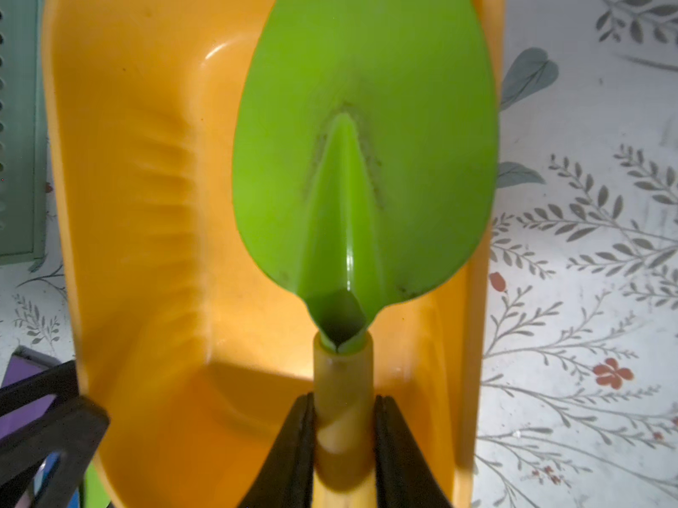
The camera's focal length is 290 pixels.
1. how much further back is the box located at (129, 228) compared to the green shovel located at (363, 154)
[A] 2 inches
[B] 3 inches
B
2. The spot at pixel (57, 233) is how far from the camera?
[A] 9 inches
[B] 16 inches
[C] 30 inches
A
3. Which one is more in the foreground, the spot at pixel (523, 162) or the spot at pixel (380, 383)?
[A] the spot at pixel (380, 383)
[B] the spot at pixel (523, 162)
B
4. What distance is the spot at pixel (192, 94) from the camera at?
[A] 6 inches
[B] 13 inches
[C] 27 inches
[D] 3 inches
A
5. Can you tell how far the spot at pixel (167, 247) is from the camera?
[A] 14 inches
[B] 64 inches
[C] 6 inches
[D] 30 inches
C
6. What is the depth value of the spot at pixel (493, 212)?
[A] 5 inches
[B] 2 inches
A
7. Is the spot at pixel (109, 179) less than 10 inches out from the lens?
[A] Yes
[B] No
A
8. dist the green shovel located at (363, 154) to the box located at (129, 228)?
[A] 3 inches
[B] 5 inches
B
